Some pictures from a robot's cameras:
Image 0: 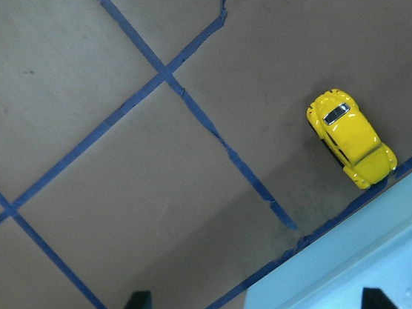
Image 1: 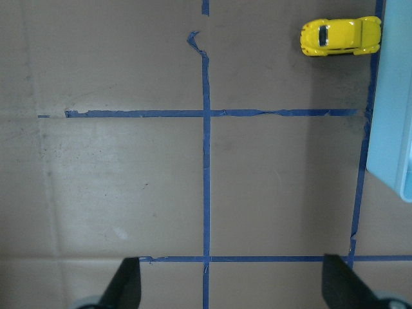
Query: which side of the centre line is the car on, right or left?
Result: right
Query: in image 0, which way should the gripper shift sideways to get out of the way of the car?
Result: left
